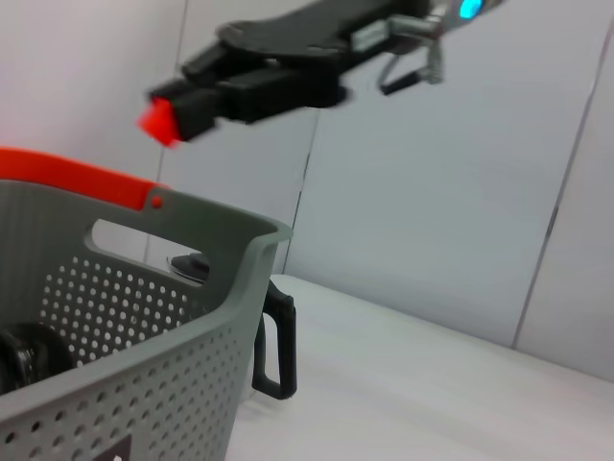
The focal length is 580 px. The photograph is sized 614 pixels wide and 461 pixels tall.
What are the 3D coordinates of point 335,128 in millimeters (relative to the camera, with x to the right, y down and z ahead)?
(57, -177, 973)

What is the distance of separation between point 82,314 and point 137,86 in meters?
0.245

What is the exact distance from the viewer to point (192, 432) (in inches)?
12.44

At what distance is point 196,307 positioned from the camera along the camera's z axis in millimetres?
422

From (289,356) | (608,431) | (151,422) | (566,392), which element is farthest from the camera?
(566,392)

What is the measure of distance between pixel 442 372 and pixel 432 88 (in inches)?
17.00

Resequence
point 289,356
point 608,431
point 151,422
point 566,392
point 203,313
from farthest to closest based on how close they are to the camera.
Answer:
point 566,392, point 608,431, point 289,356, point 203,313, point 151,422

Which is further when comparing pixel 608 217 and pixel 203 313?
pixel 608 217

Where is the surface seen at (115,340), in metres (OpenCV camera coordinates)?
(-0.143, 0.082, 0.452)

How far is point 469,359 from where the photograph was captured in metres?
0.793

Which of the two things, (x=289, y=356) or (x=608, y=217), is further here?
(x=608, y=217)

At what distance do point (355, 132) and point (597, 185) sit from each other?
36.5cm

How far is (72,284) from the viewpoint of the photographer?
46.3 cm

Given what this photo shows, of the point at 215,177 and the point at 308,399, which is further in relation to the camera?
the point at 215,177

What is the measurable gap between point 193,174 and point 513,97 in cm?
47.9

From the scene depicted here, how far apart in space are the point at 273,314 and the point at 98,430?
11.00 inches

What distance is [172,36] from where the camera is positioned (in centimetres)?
61.4

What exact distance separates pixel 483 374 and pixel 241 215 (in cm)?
48.6

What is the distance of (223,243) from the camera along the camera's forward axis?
407 mm

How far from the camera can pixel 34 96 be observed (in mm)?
477

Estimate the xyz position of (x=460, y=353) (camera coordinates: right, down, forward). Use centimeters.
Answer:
(21.9, 16.4, 80.7)

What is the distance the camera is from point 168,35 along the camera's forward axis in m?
0.607

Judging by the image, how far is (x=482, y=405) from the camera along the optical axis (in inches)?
25.71
